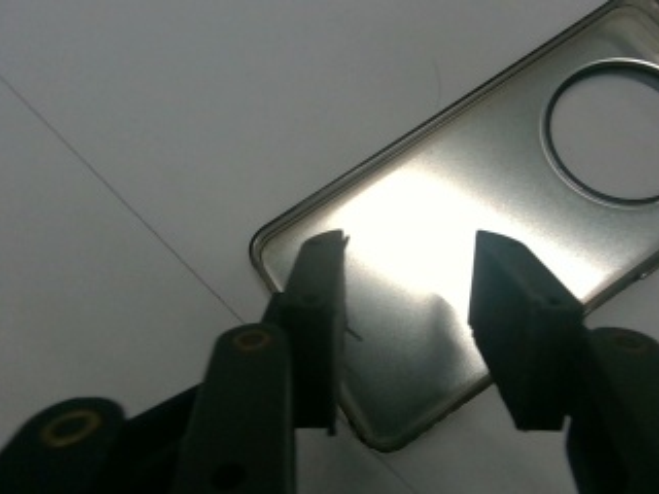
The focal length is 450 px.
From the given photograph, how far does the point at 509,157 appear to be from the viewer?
15.2 centimetres

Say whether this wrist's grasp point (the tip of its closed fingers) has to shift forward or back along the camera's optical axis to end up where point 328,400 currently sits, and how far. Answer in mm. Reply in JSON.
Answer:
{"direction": "back", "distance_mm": 33}

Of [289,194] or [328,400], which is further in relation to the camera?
[289,194]

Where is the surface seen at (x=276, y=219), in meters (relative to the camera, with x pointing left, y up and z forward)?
(0.018, 0.010, 0.156)

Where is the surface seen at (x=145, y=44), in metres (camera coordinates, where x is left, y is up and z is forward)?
(0.073, 0.081, 0.184)

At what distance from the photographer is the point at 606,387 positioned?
0.189ft

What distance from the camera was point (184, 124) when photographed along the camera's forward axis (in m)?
0.17

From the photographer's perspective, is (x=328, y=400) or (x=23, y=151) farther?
(x=23, y=151)

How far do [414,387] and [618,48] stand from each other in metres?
0.14

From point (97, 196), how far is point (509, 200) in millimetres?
146

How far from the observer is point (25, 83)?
186 millimetres

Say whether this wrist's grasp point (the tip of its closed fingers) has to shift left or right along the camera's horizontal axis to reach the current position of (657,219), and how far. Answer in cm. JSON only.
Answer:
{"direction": "right", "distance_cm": 9.1}

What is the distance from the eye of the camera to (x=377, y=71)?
16.7 cm

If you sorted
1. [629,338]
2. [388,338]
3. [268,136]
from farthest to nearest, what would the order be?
[268,136], [388,338], [629,338]

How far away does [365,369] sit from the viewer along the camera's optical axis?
5.53 inches

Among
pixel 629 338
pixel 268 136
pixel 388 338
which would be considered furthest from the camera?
pixel 268 136

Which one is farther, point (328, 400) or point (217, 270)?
point (217, 270)

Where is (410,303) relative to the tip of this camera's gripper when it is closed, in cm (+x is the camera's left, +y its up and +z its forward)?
(-0.8, -1.2, 3.2)

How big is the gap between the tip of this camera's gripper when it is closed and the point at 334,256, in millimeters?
25

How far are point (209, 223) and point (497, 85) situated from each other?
115 mm

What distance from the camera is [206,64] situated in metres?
0.18

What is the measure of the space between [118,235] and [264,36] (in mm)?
94

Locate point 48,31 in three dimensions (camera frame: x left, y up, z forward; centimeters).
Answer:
(11.3, 8.7, 19.1)

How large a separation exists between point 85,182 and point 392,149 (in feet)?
0.37

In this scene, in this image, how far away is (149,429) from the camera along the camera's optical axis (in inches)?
2.54

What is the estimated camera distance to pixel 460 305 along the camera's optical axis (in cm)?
14.1
